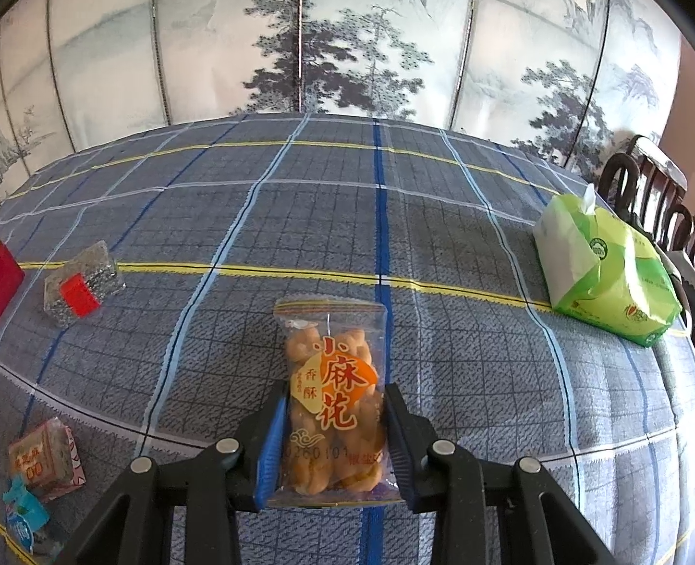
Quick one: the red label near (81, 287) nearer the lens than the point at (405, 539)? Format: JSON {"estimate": false}
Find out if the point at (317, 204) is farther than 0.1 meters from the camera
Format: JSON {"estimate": true}
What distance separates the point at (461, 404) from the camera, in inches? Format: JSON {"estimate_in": 4.8}
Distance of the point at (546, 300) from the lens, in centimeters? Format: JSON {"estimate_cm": 17.7}
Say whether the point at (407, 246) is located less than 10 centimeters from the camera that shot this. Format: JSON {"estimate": false}
